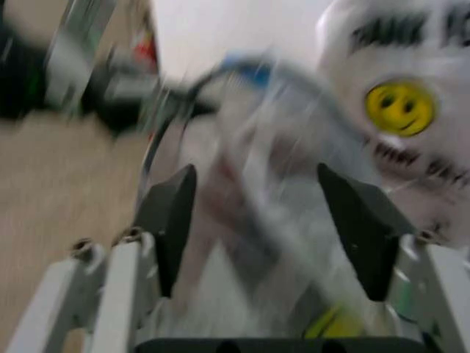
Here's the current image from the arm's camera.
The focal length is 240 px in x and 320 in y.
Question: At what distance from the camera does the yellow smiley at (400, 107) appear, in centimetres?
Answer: Around 36.8 cm

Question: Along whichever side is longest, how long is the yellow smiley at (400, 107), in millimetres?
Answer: Around 103 mm

